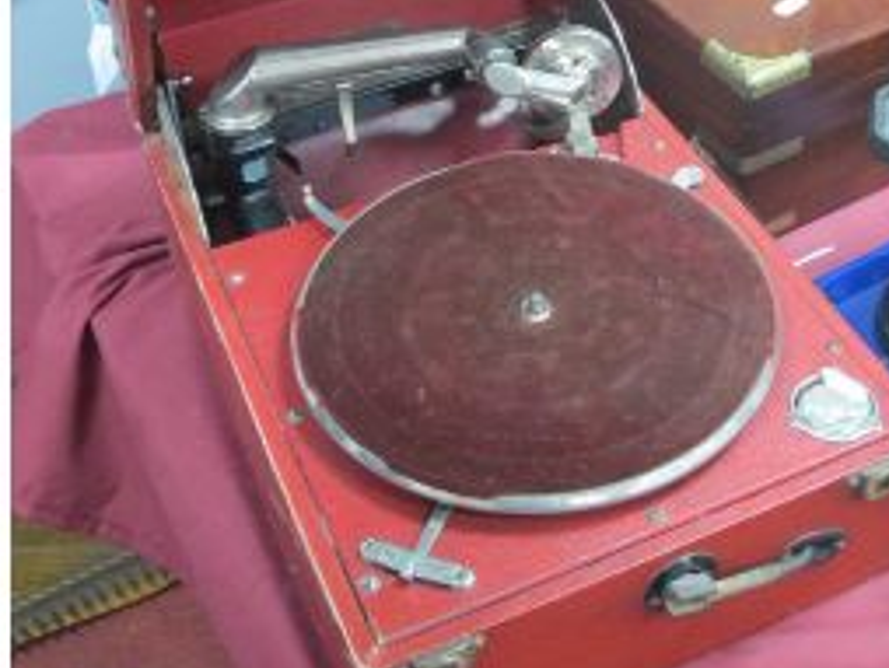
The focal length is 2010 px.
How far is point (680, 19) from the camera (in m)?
1.239
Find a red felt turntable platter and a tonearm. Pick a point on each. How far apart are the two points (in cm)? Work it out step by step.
Red felt turntable platter: at (537, 334), depth: about 94.0 cm
Tonearm: at (386, 68), depth: about 109.6 cm
Difference in the image plane: about 15.0 cm
Depth difference = 109.6 - 94.0 = 15.6 cm
Straight-line distance = sqrt(difference in the image plane^2 + depth difference^2) = sqrt(15.0^2 + 15.6^2) = 21.6 cm
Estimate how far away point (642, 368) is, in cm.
92.6
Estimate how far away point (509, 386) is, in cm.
91.8
